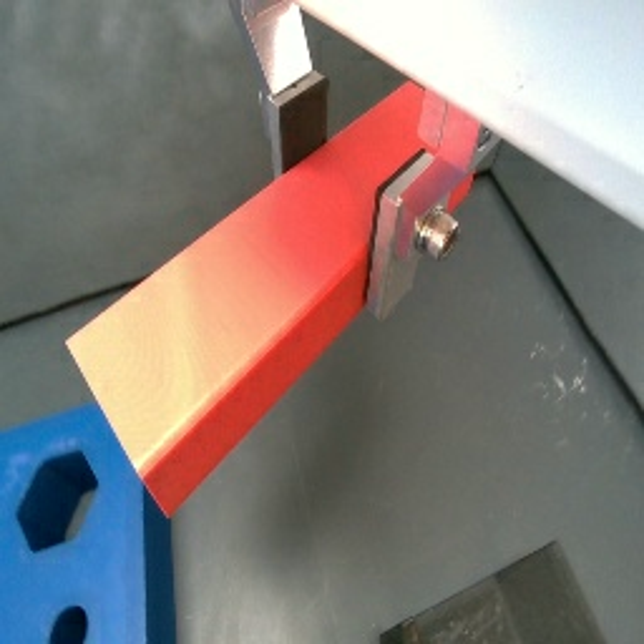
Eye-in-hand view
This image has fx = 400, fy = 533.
how far the surface at (230, 124) from the surface at (539, 456)
Roughly is fine. Tell me briefly.
Around 31 cm, point to point.
Let me know the depth of the surface at (142, 582). Roughly is fine. Tell me briefly.
Approximately 20 cm.
The surface at (230, 124) further away than the surface at (539, 456)? Yes or no?
yes
the depth at the surface at (189, 476)? Roughly is fine. Tell me briefly.
The surface at (189, 476) sits about 11 cm away.
